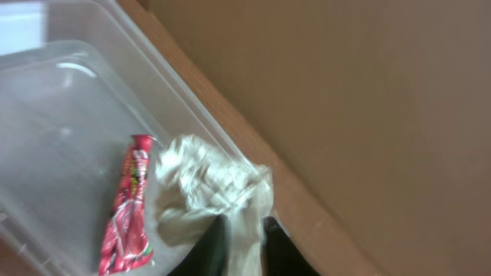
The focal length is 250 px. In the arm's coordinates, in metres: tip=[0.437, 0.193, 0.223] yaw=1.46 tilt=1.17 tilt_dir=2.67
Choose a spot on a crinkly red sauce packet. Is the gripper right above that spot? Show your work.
Crinkly red sauce packet: pixel (126, 251)
Where the gripper would land: (103, 268)
Offset right in the image ~ 0.015 m
Offset up in the image ~ 0.016 m
Image right, in the arm's axes = (cos(yaw), sin(yaw)) = (cos(1.46), sin(1.46)) = (0.111, 0.994)
Image up, in the arm's axes = (-sin(yaw), cos(yaw)) = (-0.994, 0.111)
Move = offset right * image right + offset up * image up = 0.015 * (0.111, 0.994) + 0.016 * (-0.994, 0.111) = (-0.014, 0.017) m
Target = tip + move = (0.437, 0.193) + (-0.014, 0.017) = (0.423, 0.210) m
Length of the move = sqrt((-0.014)**2 + 0.017**2) = 0.022 m
Lined up (within 0.02 m)? 0.022 >= 0.02, so no
